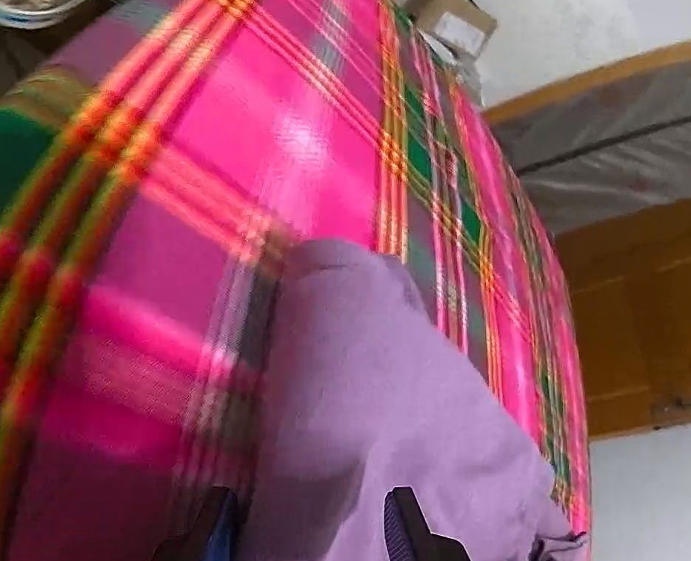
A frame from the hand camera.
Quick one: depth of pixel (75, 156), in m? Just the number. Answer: 0.112
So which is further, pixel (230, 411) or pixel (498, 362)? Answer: pixel (498, 362)
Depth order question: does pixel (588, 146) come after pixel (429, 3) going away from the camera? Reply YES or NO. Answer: YES.
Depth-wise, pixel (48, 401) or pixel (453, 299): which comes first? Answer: pixel (48, 401)
